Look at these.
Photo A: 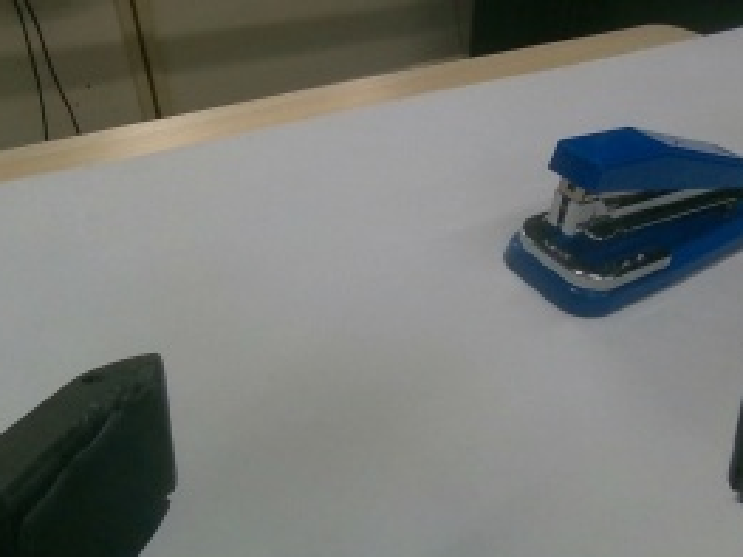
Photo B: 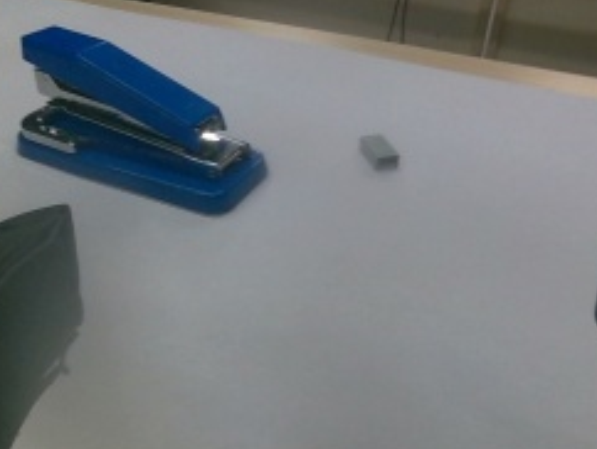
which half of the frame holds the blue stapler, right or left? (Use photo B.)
left
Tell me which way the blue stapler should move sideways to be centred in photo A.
left
